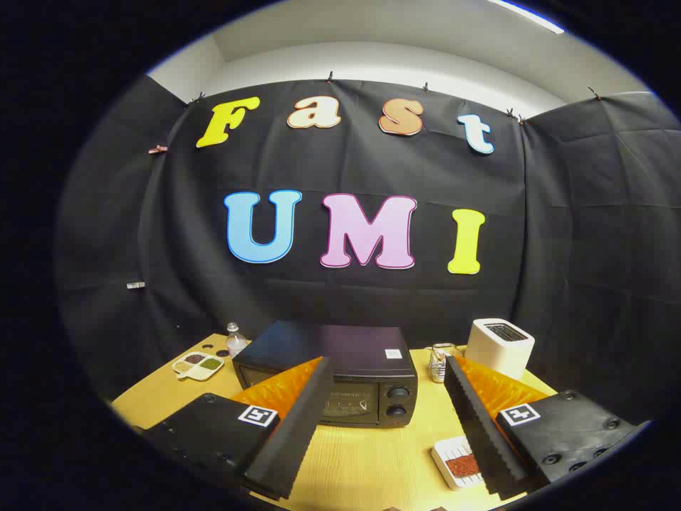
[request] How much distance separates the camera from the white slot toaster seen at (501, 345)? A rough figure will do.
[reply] approx. 425 mm
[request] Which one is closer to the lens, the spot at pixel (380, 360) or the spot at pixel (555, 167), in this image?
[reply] the spot at pixel (380, 360)
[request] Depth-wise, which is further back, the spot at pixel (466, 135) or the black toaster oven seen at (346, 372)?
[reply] the spot at pixel (466, 135)
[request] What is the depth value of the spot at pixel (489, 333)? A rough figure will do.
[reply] approx. 489 mm
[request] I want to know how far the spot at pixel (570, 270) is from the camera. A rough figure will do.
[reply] approx. 646 mm
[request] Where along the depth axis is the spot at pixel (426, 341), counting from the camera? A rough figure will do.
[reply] approx. 866 mm
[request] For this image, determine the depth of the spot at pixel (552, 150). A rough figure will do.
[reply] approx. 688 mm
